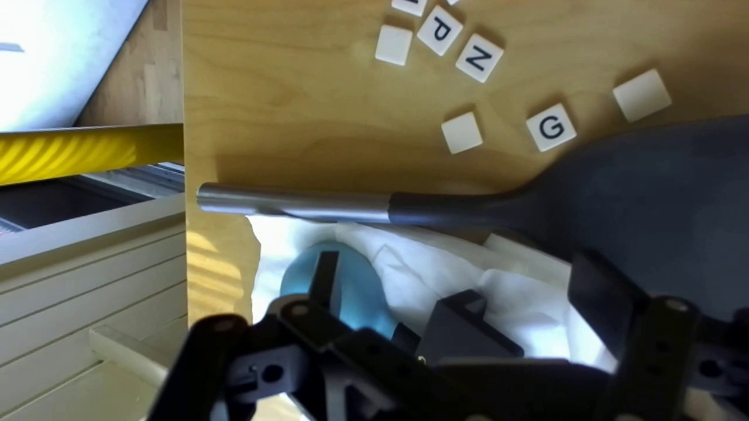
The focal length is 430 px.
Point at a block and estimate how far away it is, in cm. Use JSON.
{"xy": [641, 94], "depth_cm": 20.7}
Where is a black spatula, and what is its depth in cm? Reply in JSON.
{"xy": [641, 199], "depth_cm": 18.7}
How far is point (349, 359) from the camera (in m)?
0.088
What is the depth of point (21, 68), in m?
1.212
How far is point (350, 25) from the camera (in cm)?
25.6
